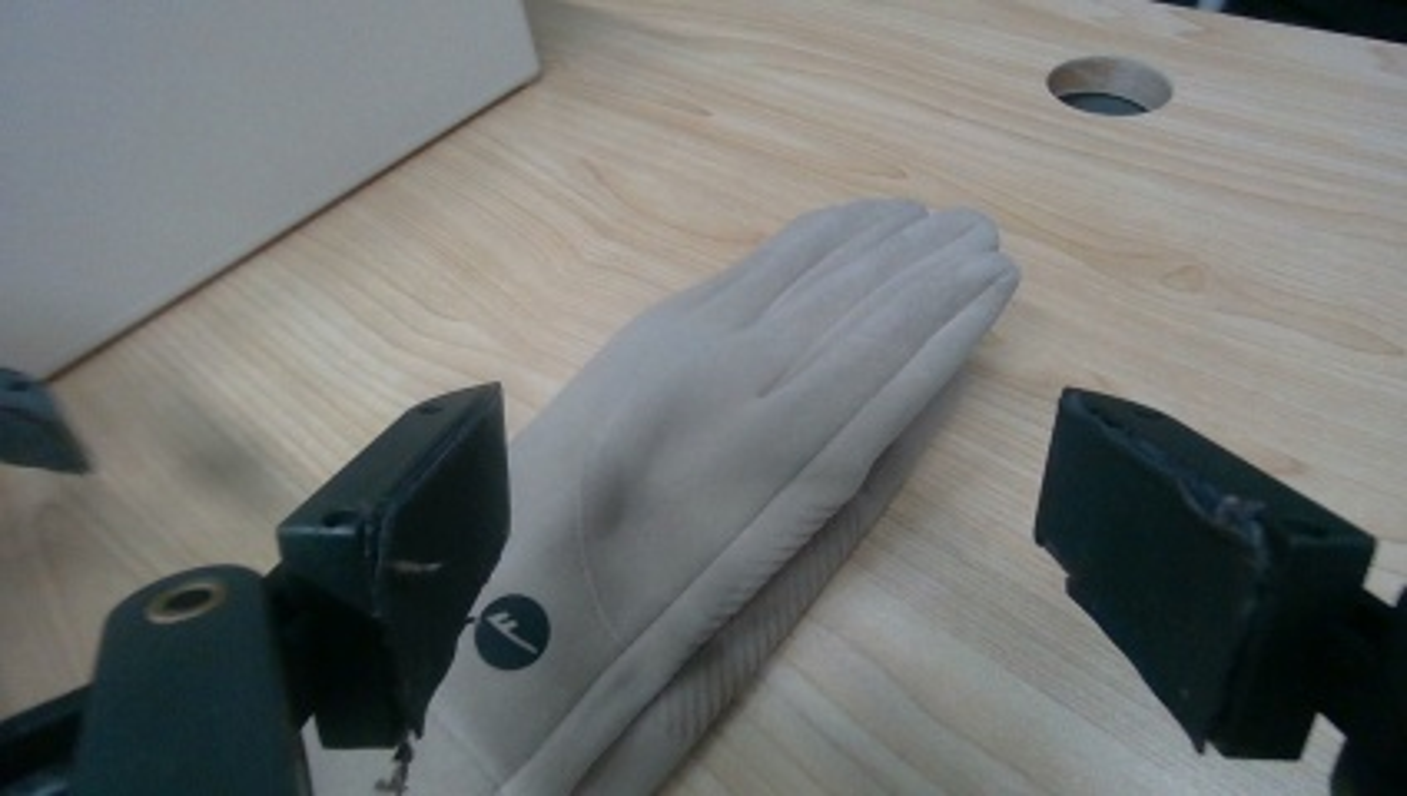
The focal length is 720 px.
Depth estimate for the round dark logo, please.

14.7 centimetres

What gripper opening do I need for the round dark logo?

1.4 centimetres

